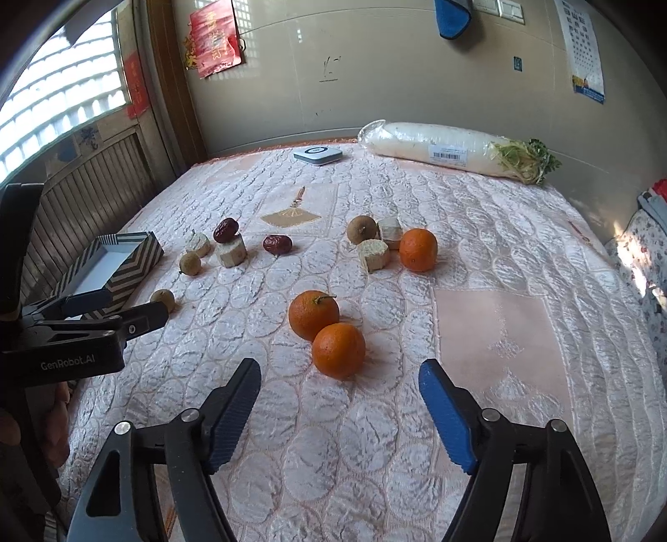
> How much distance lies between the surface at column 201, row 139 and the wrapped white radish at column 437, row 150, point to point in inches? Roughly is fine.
31 inches.
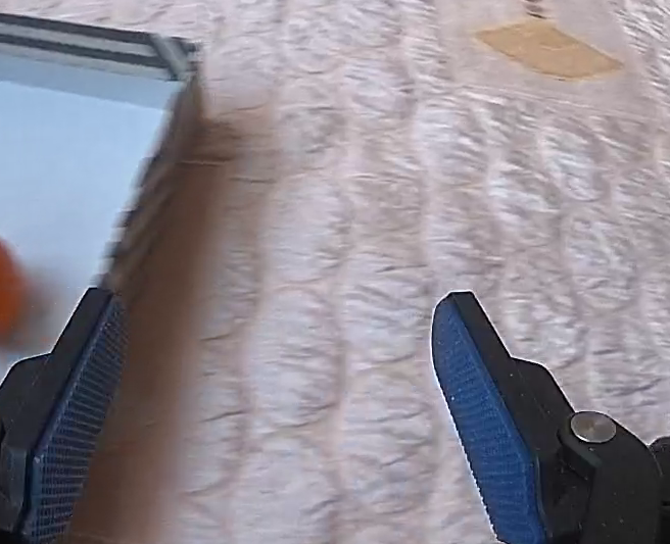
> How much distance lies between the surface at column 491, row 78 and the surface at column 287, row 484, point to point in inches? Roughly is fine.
7 inches.
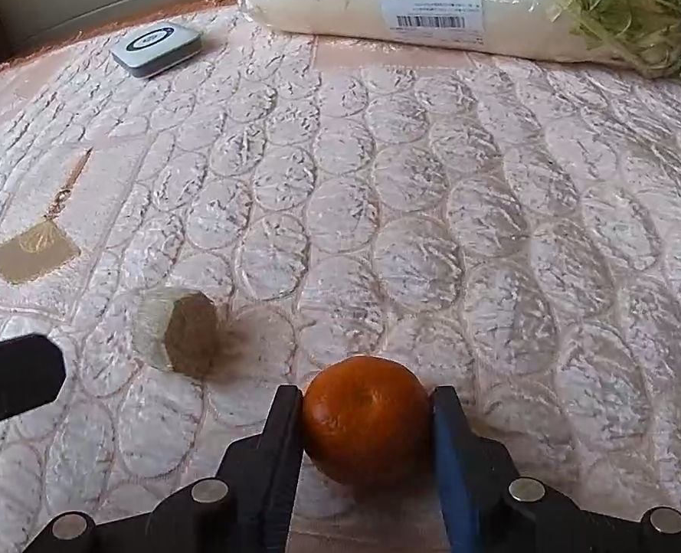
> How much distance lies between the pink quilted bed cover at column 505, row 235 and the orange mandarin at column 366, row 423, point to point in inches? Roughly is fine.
4 inches.
